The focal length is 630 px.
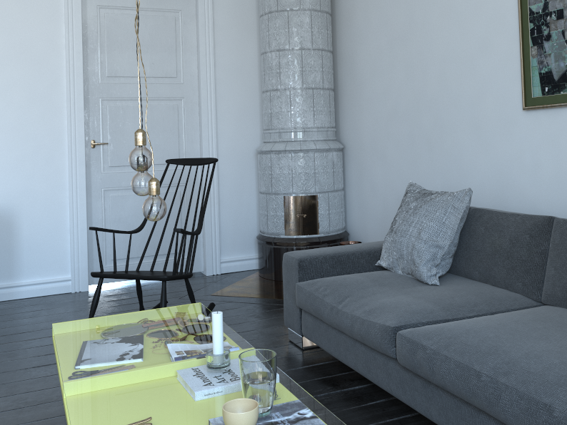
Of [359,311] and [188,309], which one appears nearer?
[359,311]

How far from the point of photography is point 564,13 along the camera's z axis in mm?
2938

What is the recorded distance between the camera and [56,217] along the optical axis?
16.1ft

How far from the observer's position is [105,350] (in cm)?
869

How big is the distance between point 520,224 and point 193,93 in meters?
3.20

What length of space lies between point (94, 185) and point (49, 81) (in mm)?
867

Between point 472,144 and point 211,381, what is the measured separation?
7.18 m

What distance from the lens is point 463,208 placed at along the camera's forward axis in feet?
10.1

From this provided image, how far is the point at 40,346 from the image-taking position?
12.1 feet

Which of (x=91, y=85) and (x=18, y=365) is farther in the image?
(x=91, y=85)

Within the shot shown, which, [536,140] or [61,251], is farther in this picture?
[61,251]

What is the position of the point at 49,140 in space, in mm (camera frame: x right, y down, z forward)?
(-1772, -547, 4828)

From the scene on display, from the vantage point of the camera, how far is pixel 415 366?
2321mm

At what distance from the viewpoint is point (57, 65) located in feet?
15.7

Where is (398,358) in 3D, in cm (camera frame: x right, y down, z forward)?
(43, 54, 244)

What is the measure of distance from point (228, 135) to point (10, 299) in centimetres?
206

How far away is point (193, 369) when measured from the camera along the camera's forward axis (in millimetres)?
9692

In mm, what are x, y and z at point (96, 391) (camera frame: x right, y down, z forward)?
(-2442, 2315, 8767)

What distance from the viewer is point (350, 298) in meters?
2.96

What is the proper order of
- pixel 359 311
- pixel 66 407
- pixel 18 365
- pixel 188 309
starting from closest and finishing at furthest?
pixel 66 407, pixel 359 311, pixel 18 365, pixel 188 309

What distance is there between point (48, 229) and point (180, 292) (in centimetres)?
111

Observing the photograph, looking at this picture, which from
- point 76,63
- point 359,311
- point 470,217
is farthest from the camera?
point 76,63

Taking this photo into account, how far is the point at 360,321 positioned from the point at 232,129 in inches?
118
